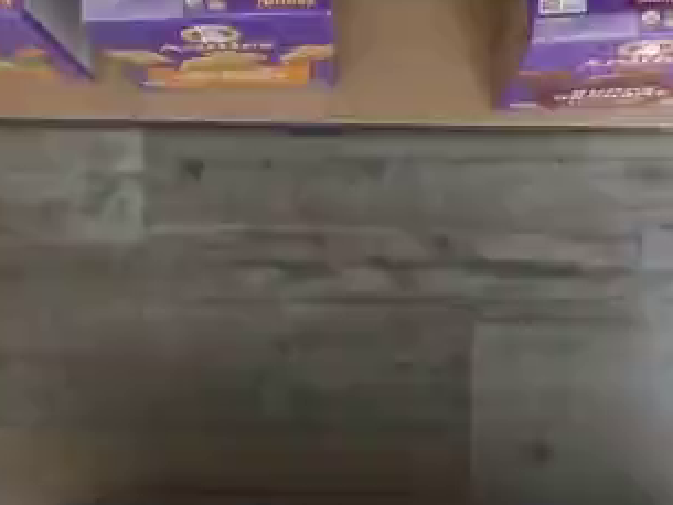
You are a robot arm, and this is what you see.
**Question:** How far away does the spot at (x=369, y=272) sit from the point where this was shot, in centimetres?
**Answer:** It's about 100.5 centimetres away.

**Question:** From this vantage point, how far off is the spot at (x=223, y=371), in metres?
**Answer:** Estimated at 1.003 metres.

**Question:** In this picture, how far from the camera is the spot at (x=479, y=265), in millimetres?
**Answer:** Its depth is about 1002 millimetres.

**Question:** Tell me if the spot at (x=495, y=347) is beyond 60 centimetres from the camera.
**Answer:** yes

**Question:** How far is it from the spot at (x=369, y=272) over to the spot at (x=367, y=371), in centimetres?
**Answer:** Close to 7.5 centimetres.

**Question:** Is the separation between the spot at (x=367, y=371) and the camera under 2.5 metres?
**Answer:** yes

